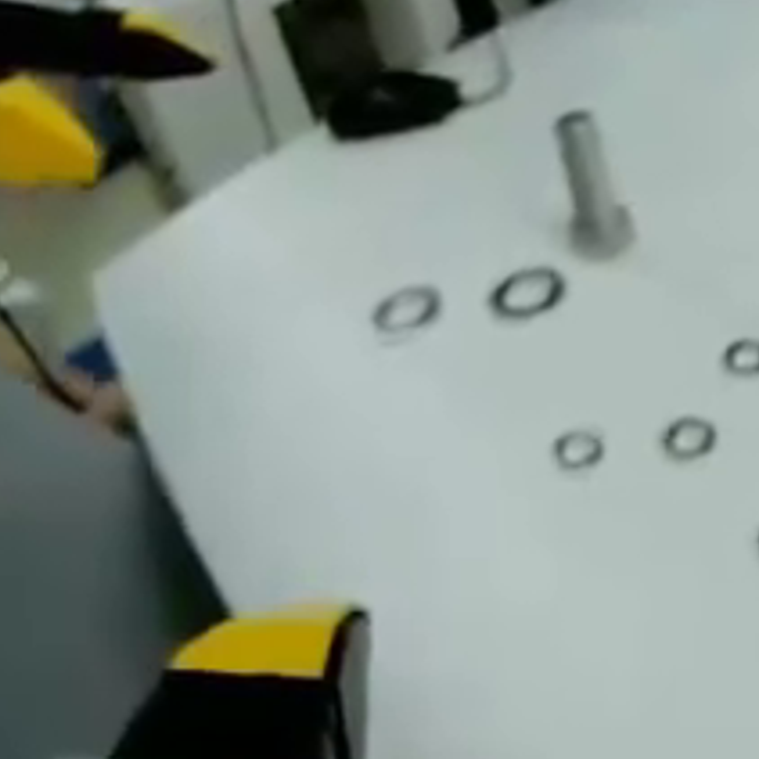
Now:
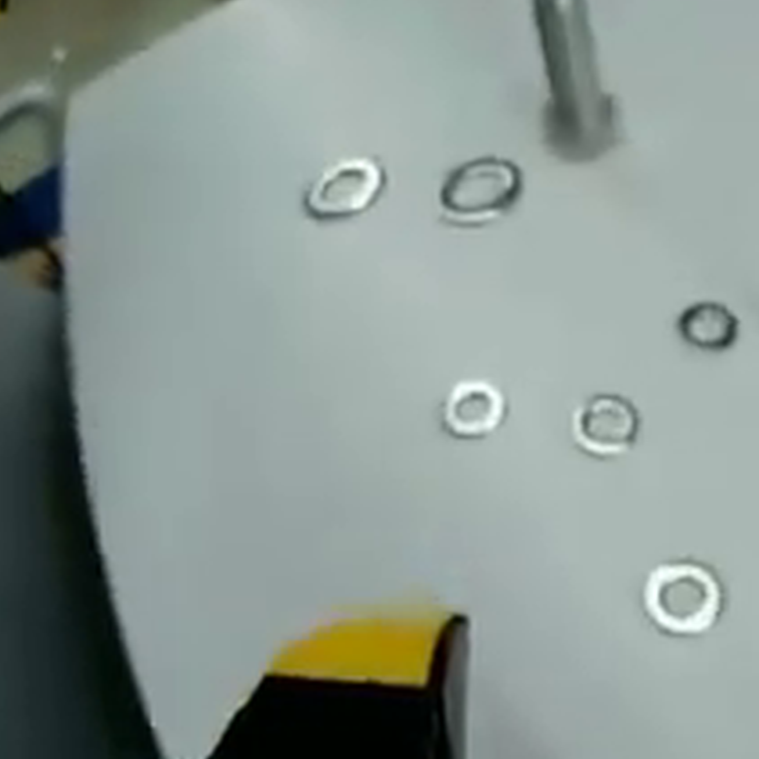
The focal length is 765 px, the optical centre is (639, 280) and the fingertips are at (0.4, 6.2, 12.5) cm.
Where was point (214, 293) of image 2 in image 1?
[304, 410]
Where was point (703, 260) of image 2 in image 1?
[730, 309]
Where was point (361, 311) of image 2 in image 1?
[451, 399]
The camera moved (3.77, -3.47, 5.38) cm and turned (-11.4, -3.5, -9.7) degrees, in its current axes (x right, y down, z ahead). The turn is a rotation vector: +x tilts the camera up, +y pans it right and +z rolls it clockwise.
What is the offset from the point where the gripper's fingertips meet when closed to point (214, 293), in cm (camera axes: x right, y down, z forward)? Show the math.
Match in image 1: (304, 410)
Lens distortion: too large to triangulate
Depth ≈ 27.1 cm
Right of the camera ≈ -17.0 cm
Down from the camera ≈ 0.5 cm
From the fingertips = (right, down, depth) − fingertips = (-17.0, 0.5, 27.1) − (0.4, 6.2, 12.5) = (-17.4, -5.7, 14.6) cm
Between the fingers? no
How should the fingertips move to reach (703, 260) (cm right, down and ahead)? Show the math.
Match in image 1: (730, 309)
Lens distortion: small
Without the rotation = (730, 309) rotated by (11.4, 3.5, 9.7) degrees = (786, 175)
Shift in y = 175 − 260 = -85 px
Pixels from centre = 175 − 280 = -105 px
Depth = (focal length × move down − pixels from centre × move ahead) / shift = (765 × (-3.47) − (-105) × 5.38) / (-85) = (-2654.55 − (-564.9)) / (-85) = -2089.65 / (-85) = 24.6 cm
Right of the camera = (x − centre x) × depth / focal length = (703 − 639) × 24.6 / 765 = 2.1 cm
Down from the camera = (y − centre y) × depth / focal length = (260 − 280) × 24.6 / 765 = -0.6 cm
From the fingertips = (right, down, depth) − fingertips = (2.1, -0.6, 24.6) − (0.4, 6.2, 12.5) = (1.7, -6.8, 12.1) cm
Between the fingers? no
